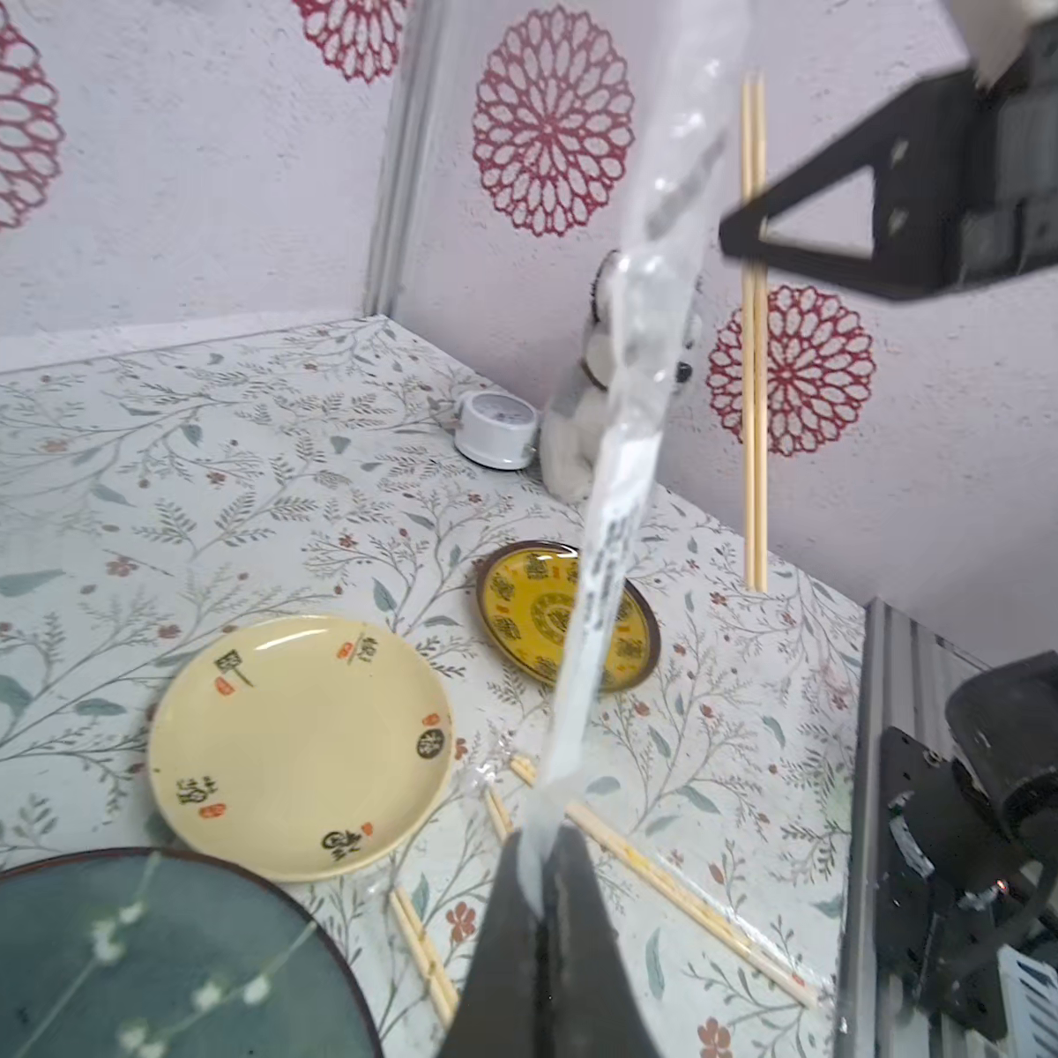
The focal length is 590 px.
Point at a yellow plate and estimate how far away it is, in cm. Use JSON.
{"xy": [301, 725], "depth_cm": 32.8}
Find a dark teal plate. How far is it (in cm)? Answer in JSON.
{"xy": [131, 953], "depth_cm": 22.2}
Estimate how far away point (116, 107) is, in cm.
49.6
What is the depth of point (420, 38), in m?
0.72
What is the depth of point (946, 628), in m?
0.67
